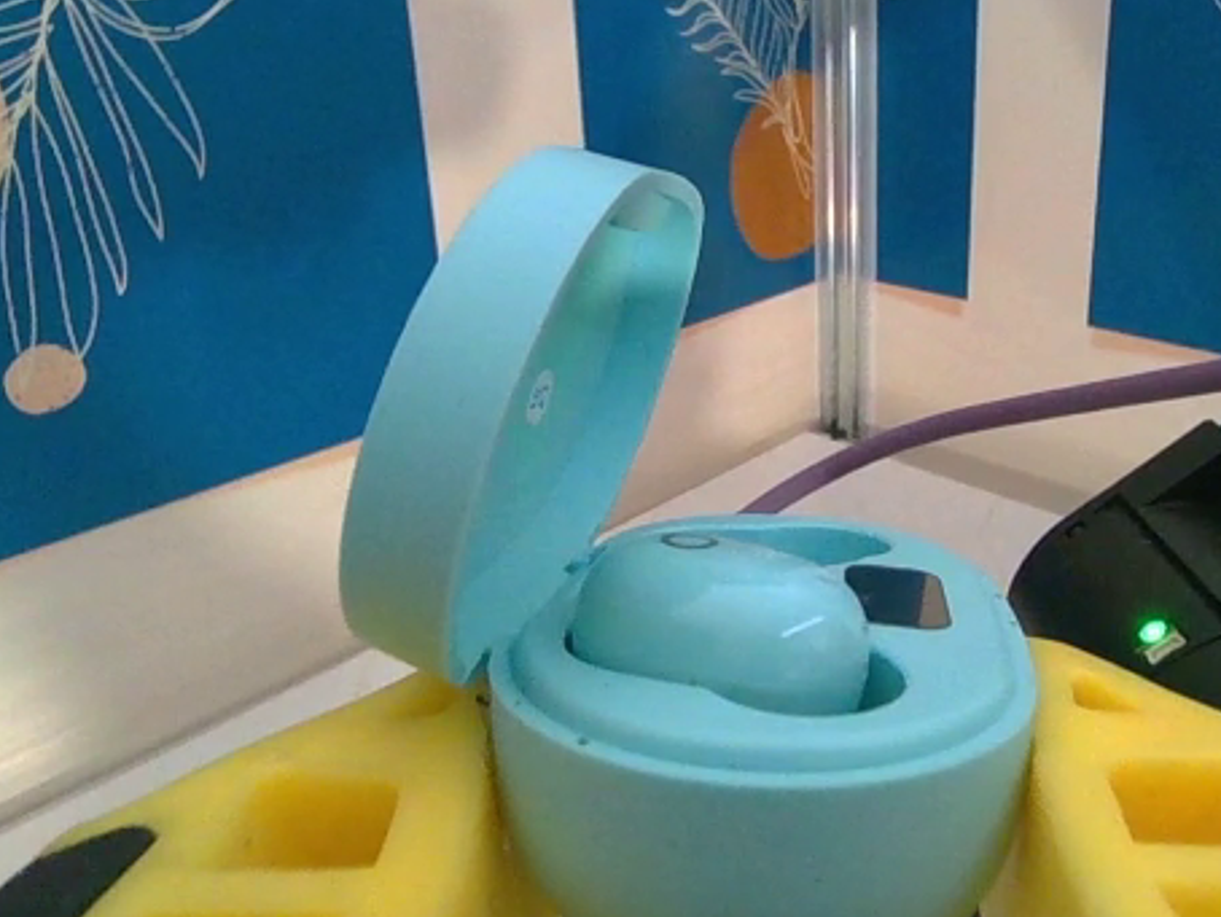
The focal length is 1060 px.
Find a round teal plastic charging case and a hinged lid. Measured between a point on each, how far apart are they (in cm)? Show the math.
Round teal plastic charging case: pixel (692, 826), depth ≈ 6.6 cm
Hinged lid: pixel (471, 439), depth ≈ 7.0 cm
Difference in the image plane ≈ 2.8 cm
Depth difference = 7.0 − 6.6 = 0.4 cm
Distance = √(difference in the image plane² + depth difference²) = √(2.8² + 0.4²) = 2.8 cm
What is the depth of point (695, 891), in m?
0.068
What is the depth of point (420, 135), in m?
0.663
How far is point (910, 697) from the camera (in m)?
0.072
